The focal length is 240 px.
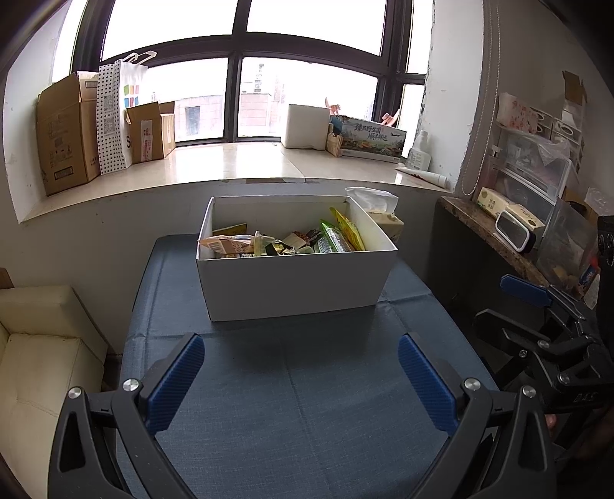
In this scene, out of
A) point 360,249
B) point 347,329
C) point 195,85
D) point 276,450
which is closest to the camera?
point 276,450

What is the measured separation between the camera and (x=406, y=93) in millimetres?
822

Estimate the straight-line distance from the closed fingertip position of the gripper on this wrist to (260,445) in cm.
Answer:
19.4

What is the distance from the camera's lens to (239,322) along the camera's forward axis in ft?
1.15

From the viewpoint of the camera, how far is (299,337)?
34.1 cm

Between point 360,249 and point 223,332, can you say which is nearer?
point 223,332

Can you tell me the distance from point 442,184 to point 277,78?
2.643ft

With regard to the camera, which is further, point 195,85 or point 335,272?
point 195,85

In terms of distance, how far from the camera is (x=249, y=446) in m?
0.21

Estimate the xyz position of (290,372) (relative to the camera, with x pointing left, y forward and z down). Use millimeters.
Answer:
(17, 293, 143)

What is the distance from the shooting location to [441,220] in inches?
29.38

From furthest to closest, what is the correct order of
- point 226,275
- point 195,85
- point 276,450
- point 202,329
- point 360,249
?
point 195,85 → point 360,249 → point 202,329 → point 226,275 → point 276,450

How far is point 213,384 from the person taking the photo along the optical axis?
0.865 feet

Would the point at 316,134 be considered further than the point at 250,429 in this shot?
Yes

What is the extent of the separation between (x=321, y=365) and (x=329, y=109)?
85.5 cm

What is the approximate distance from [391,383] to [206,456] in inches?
10.30

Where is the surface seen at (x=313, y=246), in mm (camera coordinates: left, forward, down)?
(-21, 476, -40)

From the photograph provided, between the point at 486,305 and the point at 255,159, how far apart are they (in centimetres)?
137.3

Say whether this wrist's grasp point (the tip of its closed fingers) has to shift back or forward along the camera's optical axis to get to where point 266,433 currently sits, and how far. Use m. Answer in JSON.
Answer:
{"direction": "forward", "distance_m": 0.092}

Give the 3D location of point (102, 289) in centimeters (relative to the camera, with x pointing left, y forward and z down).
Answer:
(62.0, 53.2, 7.2)

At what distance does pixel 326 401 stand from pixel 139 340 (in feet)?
0.95

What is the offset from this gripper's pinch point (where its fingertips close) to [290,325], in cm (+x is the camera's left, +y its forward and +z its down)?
(1.9, 22.6, 5.7)

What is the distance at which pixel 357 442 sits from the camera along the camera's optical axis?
220 mm

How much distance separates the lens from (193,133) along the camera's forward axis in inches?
33.07

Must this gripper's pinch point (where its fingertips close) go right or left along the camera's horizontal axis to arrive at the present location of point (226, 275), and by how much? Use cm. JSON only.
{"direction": "left", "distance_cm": 9.8}

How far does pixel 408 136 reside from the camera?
0.88 metres

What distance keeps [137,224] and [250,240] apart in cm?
37.5
